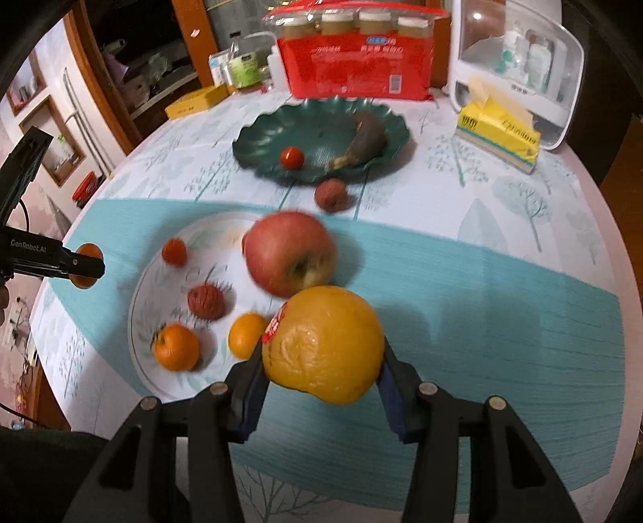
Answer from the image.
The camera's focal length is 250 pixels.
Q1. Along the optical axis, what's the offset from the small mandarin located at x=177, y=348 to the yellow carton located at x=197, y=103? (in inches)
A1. 12.7 inches farther.

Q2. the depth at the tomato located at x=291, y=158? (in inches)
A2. Roughly 10.0 inches.

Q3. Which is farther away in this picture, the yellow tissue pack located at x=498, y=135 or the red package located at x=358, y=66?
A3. The red package.

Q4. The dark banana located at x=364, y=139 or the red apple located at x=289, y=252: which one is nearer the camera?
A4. Should be the red apple.

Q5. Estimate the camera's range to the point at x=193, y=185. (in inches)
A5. Approximately 11.8 inches.

